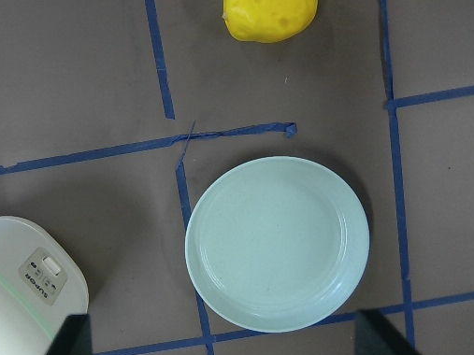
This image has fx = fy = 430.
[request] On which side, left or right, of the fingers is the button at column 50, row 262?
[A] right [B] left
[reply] B
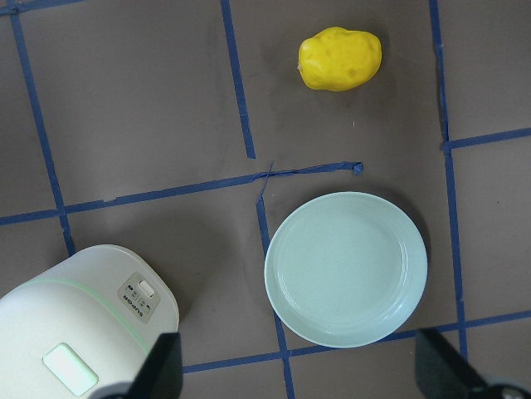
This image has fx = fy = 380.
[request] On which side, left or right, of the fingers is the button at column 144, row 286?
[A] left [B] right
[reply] A
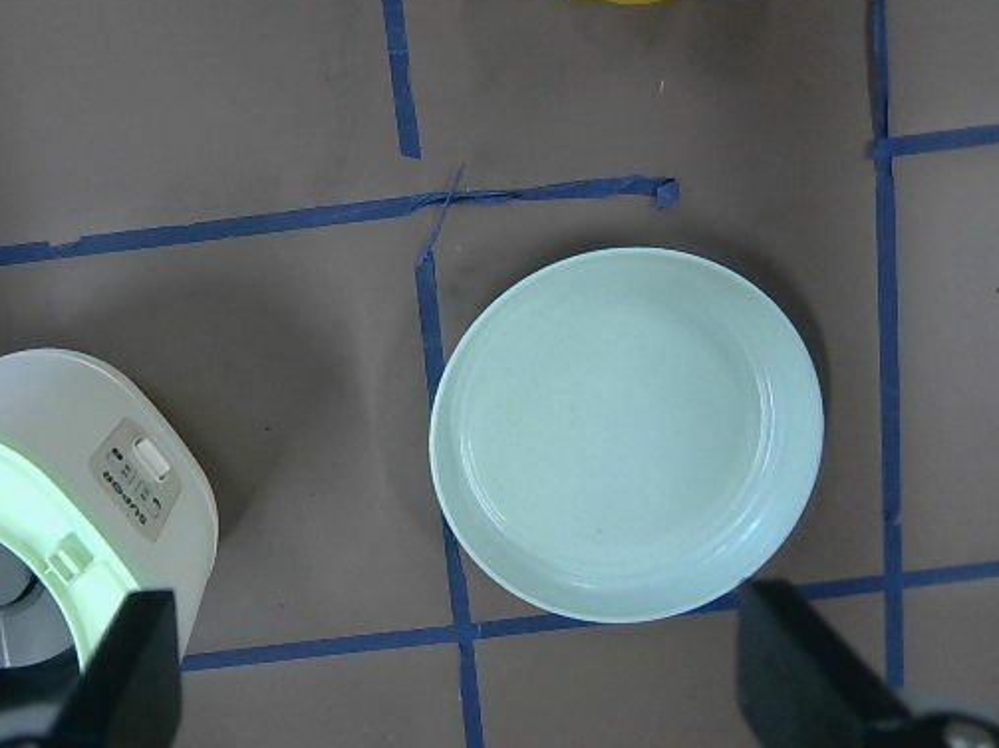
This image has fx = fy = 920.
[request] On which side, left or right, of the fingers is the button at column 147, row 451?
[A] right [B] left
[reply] B
